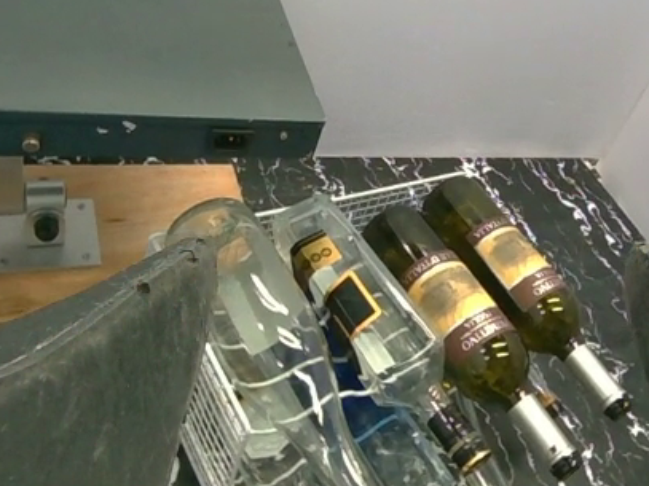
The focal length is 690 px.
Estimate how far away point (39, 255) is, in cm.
69.0
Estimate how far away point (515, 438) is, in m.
0.733
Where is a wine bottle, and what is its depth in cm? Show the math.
Location: (523, 284)
Edges: (442, 183), (624, 413)
Size in pixels = √((624 − 442)² + (413 − 183)²) = 293 px
True size ≈ 29.1 cm
Depth = focal length × true size / size in pixels = 690 × 29.1 / 293 = 68.5 cm
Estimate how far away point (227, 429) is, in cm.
51.6
